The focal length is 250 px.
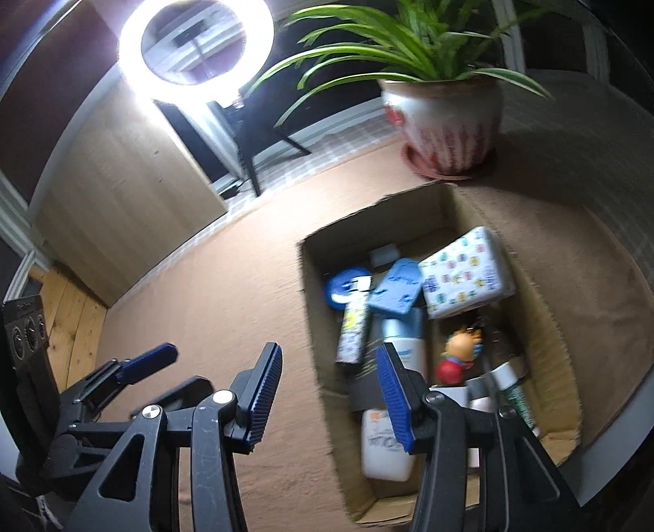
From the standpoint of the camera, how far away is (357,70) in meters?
0.437

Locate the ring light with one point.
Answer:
(195, 45)

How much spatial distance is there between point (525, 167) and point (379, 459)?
412mm

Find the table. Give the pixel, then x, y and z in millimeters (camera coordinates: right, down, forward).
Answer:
(228, 311), at (-143, 38, 341)

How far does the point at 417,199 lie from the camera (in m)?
0.235

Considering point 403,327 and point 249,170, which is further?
point 249,170

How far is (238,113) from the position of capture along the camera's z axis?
378mm

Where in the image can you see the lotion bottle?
(388, 438)

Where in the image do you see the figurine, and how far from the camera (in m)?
[460, 354], 0.179 m

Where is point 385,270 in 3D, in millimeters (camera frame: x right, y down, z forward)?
(60, -15, 264)

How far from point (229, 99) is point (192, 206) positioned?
0.243 metres

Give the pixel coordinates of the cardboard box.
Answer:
(544, 327)

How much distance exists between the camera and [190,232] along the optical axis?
513mm

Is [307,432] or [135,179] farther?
[135,179]

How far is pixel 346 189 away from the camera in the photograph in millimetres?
373

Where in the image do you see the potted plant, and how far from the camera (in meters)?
(444, 114), 0.203 meters

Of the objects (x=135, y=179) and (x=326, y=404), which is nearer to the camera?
(x=326, y=404)

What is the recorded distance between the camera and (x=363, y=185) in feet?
1.190

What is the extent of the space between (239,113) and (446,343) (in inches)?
19.62

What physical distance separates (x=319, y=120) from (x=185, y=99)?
32.5cm

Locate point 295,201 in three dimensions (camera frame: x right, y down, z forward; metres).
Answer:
(-0.055, -0.140, 0.409)

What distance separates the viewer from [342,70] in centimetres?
43.5

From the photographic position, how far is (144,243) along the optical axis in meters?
0.499
